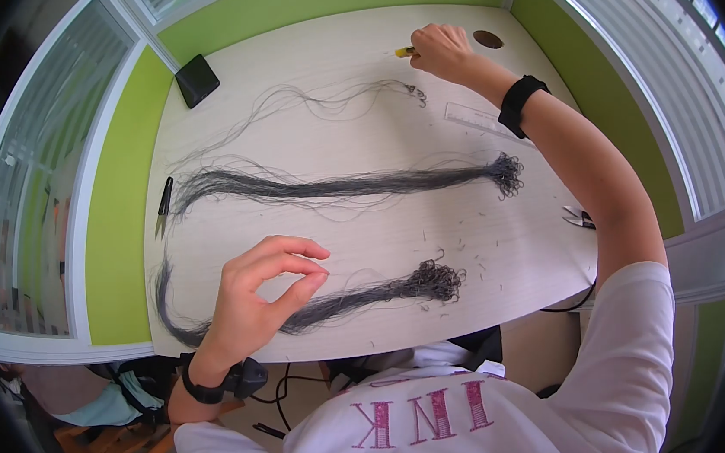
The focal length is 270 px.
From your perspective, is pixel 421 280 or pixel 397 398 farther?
pixel 421 280

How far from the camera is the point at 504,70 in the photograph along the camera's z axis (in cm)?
21.0

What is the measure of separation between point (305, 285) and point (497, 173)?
0.272 meters

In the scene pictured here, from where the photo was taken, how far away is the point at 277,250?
21.7 centimetres

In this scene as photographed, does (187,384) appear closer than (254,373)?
Yes

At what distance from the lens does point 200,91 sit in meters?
0.397

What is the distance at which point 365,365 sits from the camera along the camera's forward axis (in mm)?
401

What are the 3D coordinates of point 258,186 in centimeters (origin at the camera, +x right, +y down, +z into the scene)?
(-14.2, -5.4, 34.0)

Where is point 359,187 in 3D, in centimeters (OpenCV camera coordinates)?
(-0.4, -4.9, 32.7)

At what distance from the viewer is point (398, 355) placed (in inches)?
15.75

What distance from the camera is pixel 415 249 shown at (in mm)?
304

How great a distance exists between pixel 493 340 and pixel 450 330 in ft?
0.883

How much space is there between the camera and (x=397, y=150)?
0.335 metres

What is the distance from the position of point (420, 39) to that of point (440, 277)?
11.37 inches

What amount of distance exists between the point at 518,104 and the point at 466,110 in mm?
148

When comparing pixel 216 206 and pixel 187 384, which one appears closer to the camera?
pixel 187 384

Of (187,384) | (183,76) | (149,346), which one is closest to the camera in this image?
(187,384)

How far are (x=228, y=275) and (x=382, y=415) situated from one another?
0.625 feet

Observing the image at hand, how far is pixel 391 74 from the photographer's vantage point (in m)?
0.363

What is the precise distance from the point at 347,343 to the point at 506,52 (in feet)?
1.790

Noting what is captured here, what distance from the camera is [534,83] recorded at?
0.196m

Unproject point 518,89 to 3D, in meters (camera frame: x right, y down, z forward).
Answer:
(0.152, -0.131, 0.200)

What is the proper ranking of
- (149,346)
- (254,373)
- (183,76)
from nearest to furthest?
(254,373) → (149,346) → (183,76)
